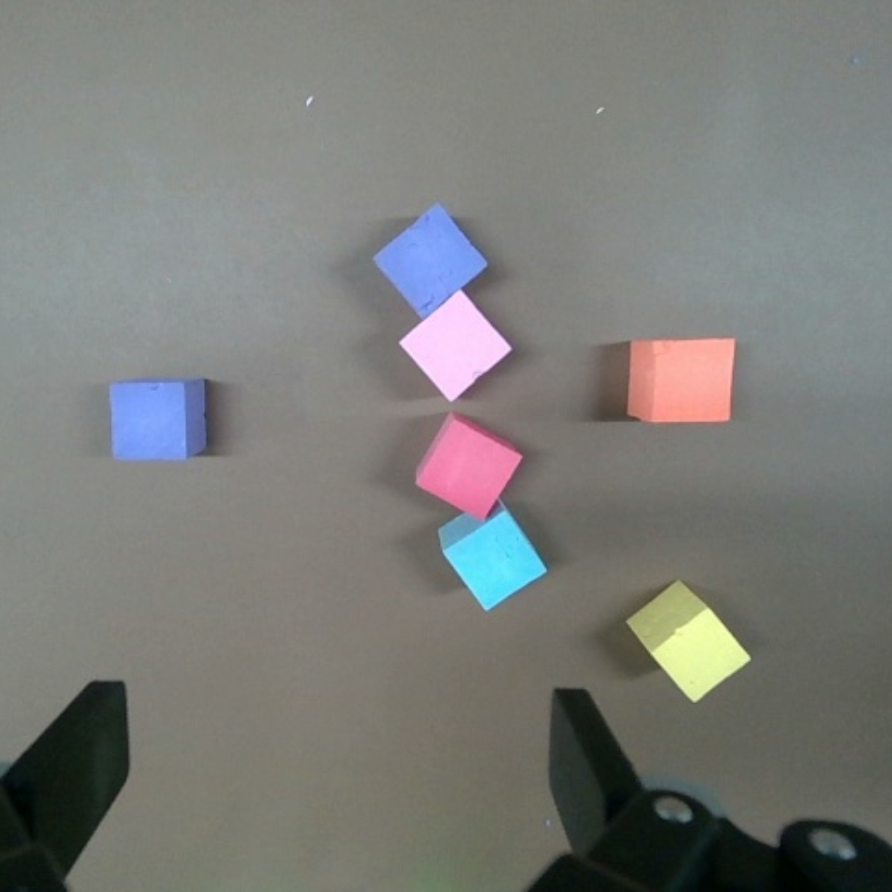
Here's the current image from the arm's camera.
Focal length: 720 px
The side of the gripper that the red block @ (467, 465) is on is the right.
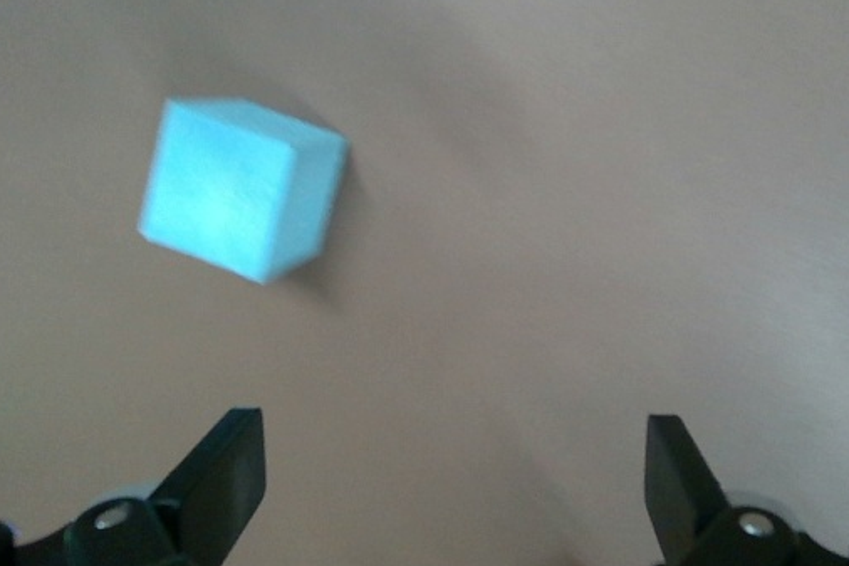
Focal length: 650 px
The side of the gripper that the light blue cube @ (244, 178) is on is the left.
